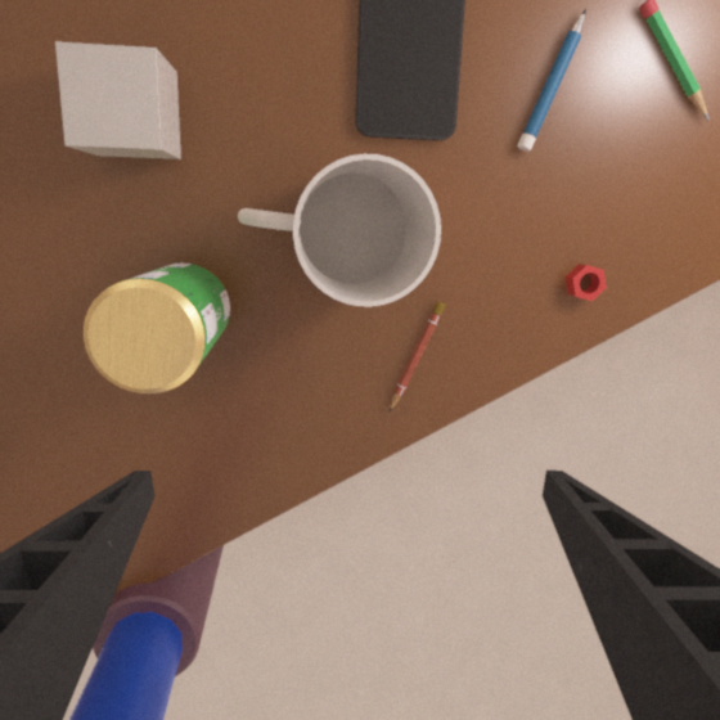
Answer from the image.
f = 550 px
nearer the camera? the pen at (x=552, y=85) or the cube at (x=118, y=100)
cube
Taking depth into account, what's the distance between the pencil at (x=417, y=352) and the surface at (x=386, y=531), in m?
0.884
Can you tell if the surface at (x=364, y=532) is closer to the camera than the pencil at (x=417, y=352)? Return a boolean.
False
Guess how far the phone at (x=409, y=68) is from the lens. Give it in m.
0.392
